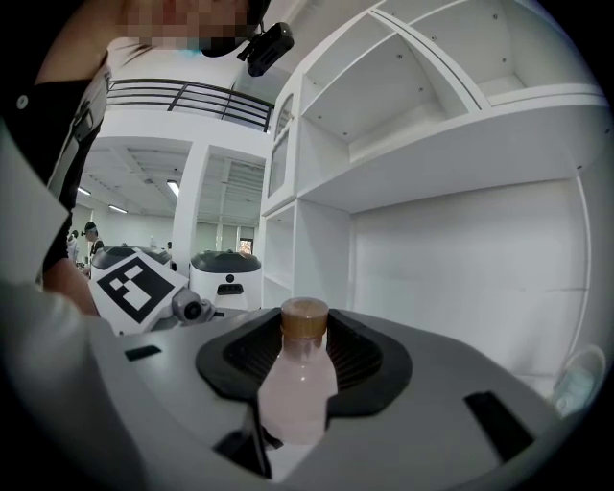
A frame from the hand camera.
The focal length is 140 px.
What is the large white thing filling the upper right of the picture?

It is a white shelving unit with open compartments.

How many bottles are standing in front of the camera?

There is one bottle.

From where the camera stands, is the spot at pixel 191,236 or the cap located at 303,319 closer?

The cap located at 303,319

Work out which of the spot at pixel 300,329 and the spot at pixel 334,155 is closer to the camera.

The spot at pixel 300,329

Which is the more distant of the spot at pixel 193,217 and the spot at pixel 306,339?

The spot at pixel 193,217

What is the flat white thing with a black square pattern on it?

It is a card or panel with a printed square marker, like a robot tracking tag.

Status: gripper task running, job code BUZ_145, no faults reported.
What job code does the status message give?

BUZ_145

